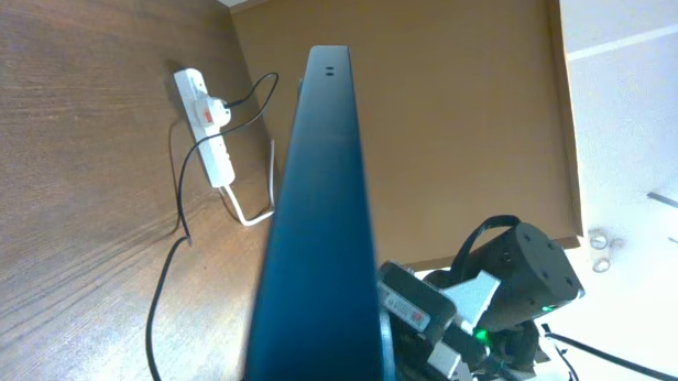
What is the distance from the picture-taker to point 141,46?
0.524 metres

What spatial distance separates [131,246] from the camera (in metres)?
0.414

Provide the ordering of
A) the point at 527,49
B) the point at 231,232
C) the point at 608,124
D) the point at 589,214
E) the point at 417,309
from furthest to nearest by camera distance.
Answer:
1. the point at 589,214
2. the point at 608,124
3. the point at 527,49
4. the point at 231,232
5. the point at 417,309

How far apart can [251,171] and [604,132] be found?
2198 mm

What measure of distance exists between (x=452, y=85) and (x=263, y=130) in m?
0.520

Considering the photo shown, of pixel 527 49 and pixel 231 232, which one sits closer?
pixel 231 232

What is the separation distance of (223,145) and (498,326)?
555 millimetres

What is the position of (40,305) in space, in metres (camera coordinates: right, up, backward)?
(-0.254, -0.098, -0.298)

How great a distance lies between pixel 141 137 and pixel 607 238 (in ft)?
9.323

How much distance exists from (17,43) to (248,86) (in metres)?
0.637

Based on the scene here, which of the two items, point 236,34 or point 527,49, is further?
point 236,34

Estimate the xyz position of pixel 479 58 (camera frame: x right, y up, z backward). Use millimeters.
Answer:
(356, 334, -907)

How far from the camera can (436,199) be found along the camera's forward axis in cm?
99.3

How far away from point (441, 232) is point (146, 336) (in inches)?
31.24

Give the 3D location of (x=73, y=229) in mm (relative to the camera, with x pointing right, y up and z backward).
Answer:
(-260, -38, -344)

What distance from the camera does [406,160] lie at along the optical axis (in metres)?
0.981

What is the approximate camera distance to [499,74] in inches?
35.84

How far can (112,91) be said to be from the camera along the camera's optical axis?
44.4 centimetres

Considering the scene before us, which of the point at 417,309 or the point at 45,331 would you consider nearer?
the point at 417,309

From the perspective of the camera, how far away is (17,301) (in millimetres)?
281

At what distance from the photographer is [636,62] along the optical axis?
1923 millimetres

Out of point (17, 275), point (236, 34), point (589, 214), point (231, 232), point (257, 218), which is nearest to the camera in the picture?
point (17, 275)

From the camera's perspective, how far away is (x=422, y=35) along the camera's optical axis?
910 mm
